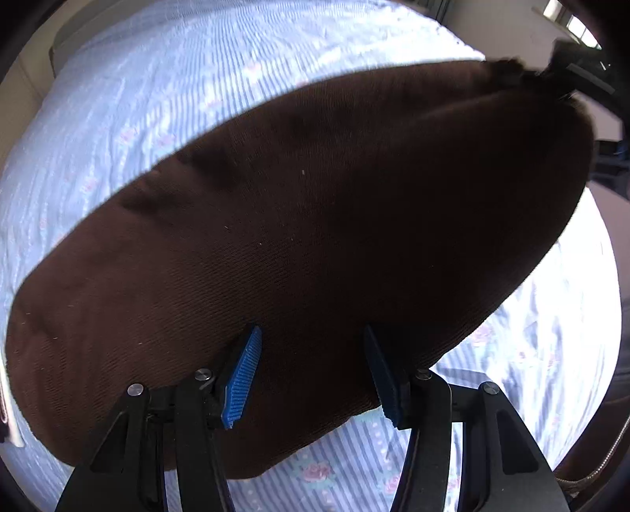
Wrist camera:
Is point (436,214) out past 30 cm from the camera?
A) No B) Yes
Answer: A
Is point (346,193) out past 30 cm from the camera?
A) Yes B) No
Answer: B
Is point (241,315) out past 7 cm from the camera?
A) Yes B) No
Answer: A
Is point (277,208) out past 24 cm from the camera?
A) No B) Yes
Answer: A
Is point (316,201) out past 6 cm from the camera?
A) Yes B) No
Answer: A
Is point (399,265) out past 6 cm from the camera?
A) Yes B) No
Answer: A
